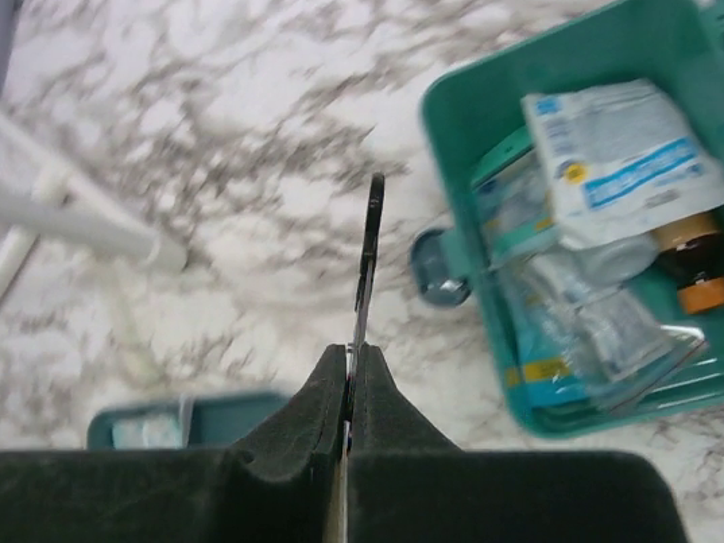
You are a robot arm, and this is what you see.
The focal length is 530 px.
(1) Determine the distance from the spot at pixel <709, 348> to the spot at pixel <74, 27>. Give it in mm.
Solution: 748 millimeters
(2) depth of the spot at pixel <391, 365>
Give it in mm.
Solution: 420 millimeters
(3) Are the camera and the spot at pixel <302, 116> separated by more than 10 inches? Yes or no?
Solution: yes
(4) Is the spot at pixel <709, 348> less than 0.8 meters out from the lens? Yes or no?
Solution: yes
